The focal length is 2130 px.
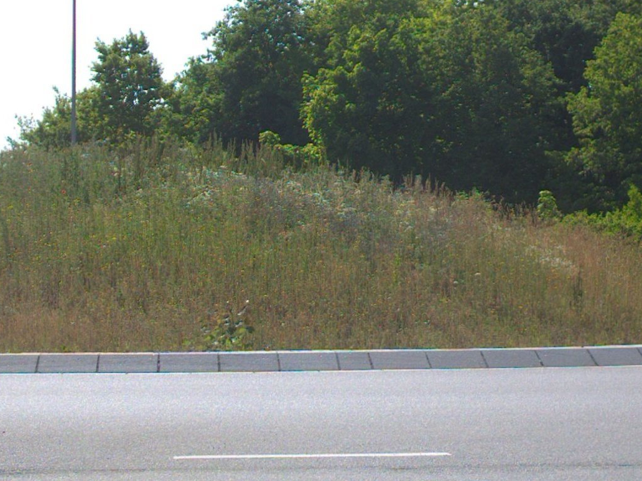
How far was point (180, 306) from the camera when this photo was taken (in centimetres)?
2198

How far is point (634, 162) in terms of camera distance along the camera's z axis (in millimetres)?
66670

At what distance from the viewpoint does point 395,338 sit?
22.9 metres

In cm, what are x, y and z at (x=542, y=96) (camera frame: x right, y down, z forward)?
(750, -486, 7216)

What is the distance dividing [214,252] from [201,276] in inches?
23.7

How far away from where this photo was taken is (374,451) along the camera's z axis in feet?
41.1

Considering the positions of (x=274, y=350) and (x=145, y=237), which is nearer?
(x=274, y=350)

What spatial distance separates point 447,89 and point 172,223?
44.4m

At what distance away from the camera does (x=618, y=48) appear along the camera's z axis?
6851 centimetres

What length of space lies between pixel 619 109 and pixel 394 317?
44572 mm

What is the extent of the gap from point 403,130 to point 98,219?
4318 centimetres

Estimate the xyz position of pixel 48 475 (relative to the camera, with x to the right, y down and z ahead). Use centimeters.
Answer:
(-146, 124, 1137)

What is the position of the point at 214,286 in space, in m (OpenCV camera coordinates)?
(-1.24, 0.53, 24.76)

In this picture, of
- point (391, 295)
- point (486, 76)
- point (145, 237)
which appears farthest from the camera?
point (486, 76)

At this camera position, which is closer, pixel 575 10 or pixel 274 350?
pixel 274 350

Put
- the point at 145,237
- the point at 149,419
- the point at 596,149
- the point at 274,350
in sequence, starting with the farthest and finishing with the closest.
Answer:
the point at 596,149 → the point at 145,237 → the point at 274,350 → the point at 149,419

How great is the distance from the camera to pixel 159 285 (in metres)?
24.6

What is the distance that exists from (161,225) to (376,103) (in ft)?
142

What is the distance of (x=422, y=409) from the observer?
14983mm

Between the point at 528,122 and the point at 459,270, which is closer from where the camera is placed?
the point at 459,270

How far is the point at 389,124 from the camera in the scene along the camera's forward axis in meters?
69.9

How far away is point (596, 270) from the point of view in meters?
25.6

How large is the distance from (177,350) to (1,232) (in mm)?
8883
